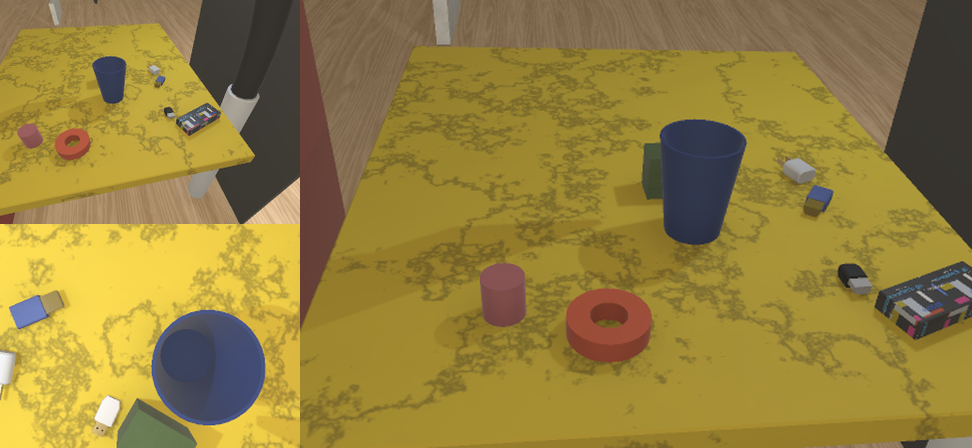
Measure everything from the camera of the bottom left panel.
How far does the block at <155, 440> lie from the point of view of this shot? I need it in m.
0.334 m
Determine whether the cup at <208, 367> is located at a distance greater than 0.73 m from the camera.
No
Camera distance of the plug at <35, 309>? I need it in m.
0.360 m
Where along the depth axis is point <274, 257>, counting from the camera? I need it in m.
0.387 m
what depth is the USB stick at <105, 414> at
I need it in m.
0.374 m
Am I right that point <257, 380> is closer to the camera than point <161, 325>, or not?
Yes
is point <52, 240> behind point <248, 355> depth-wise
Yes
